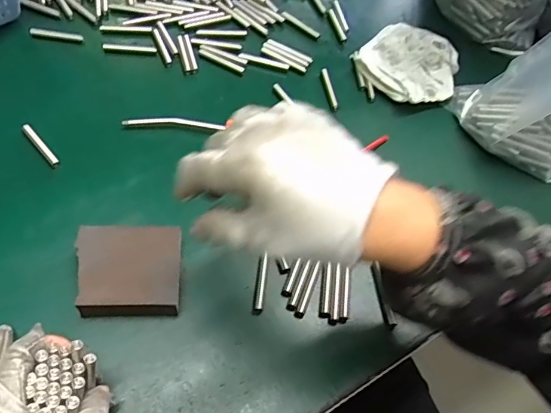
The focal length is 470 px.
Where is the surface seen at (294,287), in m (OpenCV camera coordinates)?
(0.015, 0.067, 0.381)

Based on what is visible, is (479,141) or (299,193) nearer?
(299,193)

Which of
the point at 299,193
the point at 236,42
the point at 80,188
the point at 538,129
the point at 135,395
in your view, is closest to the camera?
the point at 299,193

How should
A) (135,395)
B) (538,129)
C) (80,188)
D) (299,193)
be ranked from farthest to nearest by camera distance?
(538,129) > (80,188) > (135,395) > (299,193)

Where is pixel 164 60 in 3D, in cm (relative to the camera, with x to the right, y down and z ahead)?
(-12.5, -16.3, 52.1)

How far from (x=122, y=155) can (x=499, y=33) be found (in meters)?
0.47

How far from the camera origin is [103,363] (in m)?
0.34

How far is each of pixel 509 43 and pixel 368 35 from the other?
0.18 metres

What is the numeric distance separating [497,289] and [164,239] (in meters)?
0.24

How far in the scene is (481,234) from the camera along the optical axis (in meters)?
0.24

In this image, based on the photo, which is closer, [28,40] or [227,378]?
[227,378]

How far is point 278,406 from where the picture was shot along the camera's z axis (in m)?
0.34

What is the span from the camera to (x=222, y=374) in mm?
346

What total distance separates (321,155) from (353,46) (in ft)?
1.19

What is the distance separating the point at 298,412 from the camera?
33.7cm

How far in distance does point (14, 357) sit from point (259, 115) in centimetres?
20.8

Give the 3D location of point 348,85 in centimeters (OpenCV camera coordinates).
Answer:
(8.3, -13.8, 54.1)

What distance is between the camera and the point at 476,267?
23.5cm

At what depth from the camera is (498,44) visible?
599 mm

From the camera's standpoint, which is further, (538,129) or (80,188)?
(538,129)

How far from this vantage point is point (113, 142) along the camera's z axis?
0.45m

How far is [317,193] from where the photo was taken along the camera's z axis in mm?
229

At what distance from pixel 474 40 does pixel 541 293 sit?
1.499 ft
